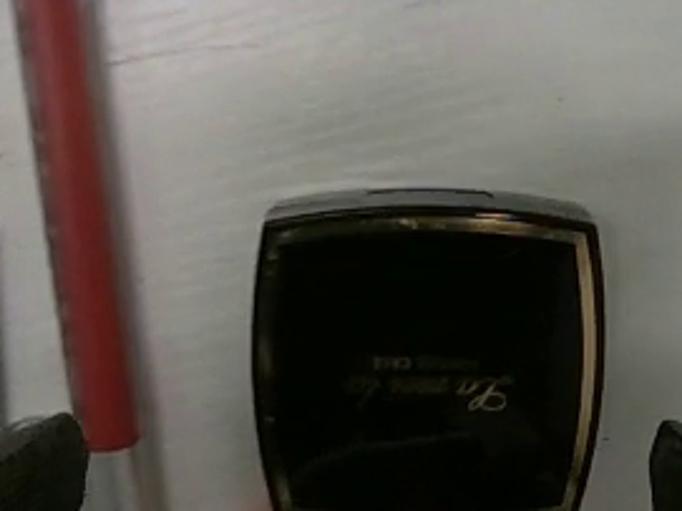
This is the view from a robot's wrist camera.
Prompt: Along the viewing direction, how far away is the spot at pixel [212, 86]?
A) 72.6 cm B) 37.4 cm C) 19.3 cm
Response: C

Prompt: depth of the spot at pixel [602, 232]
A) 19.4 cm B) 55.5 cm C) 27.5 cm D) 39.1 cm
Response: A

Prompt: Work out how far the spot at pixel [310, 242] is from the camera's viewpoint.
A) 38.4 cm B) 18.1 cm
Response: B

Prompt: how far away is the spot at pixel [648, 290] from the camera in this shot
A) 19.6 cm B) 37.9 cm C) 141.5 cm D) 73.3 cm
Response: A

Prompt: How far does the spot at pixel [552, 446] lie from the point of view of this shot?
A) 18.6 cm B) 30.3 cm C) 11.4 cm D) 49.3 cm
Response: A

